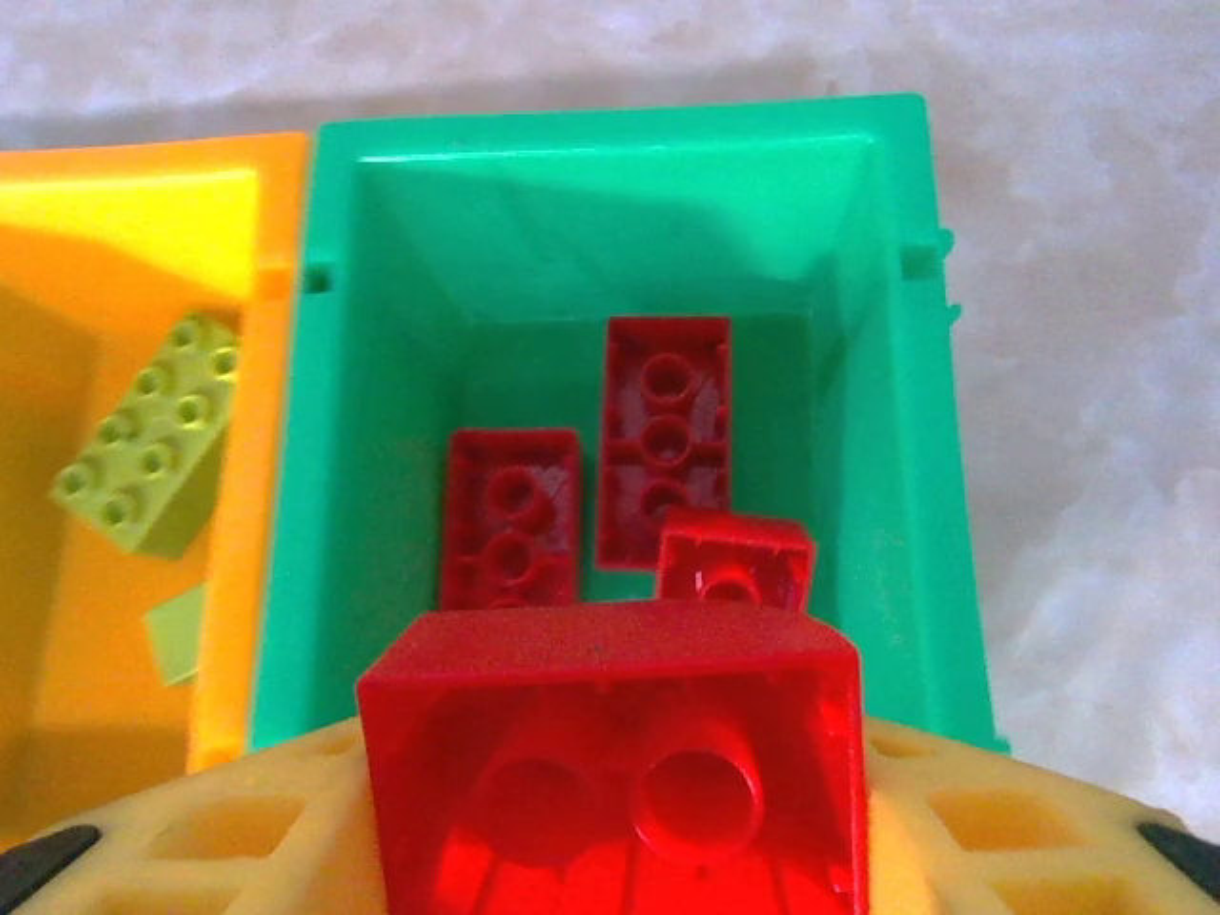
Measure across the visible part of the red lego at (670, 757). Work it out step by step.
Physical size: about 4.7 cm
Opposite edges: (368, 757), (864, 757)
Size in pixels = 864 - 368 = 496 px
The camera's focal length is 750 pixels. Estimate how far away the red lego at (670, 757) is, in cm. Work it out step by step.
Depth = focal length * physical size / size in pixels = 750 * 4.7 / 496 = 7.1 cm
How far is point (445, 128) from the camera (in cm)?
14.8
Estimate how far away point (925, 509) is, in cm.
12.3
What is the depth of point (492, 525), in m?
0.18
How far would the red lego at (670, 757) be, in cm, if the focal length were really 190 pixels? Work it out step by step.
Depth = focal length * physical size / size in pixels = 190 * 4.7 / 496 = 1.8 cm
